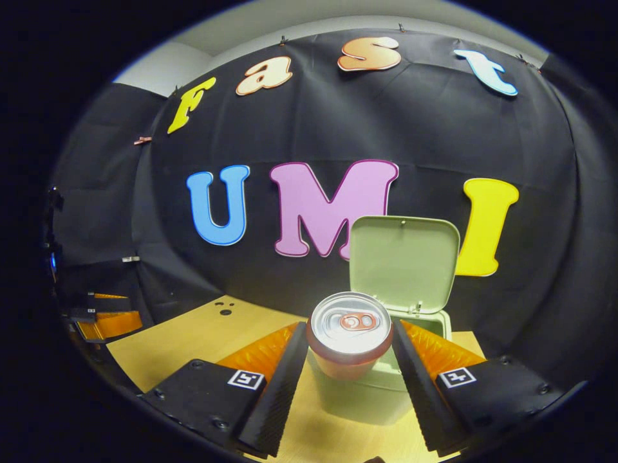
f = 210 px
Input: How far does the camera sit from the can at [351, 334]?
Output: About 103 millimetres
Input: Would the spot at pixel [271, 313] be more than 400 millimetres from the camera in this shot? Answer yes or no.
Output: Yes
Input: What's farther from the viewpoint: the spot at pixel [196, 322] or the spot at pixel [318, 353]?
Output: The spot at pixel [196, 322]
